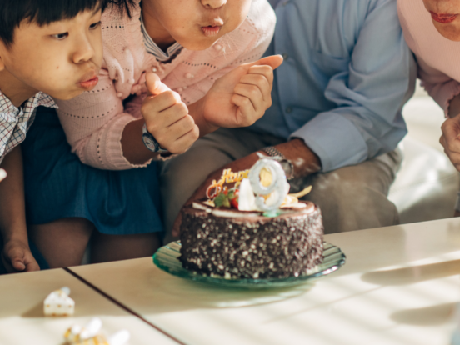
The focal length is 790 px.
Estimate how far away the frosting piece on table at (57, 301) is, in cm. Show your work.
Edge pixels: (43, 302), (74, 302)
True size ≈ 3.7 cm
Size in pixels = 74 - 43 = 31 px
Distance = focal length * true size / size in pixels = 790 * 3.7 / 31 = 94.3 cm
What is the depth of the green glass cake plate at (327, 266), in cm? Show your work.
Edge pixels: (153, 262), (344, 264)
True size ≈ 25.4 cm
Size in pixels = sqrt((344 - 153)^2 + (264 - 262)^2) = 191 px
Distance = focal length * true size / size in pixels = 790 * 25.4 / 191 = 105.1 cm
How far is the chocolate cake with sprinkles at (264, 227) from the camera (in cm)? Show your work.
Edge pixels: (180, 216), (322, 216)
True size ≈ 18.5 cm
Size in pixels = 322 - 180 = 142 px
Distance = focal length * true size / size in pixels = 790 * 18.5 / 142 = 102.9 cm
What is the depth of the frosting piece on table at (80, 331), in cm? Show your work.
Edge pixels: (64, 337), (102, 324)
True size ≈ 4.3 cm
Size in pixels = sqrt((102 - 64)^2 + (337 - 324)^2) = 40 px
Distance = focal length * true size / size in pixels = 790 * 4.3 / 40 = 84.9 cm
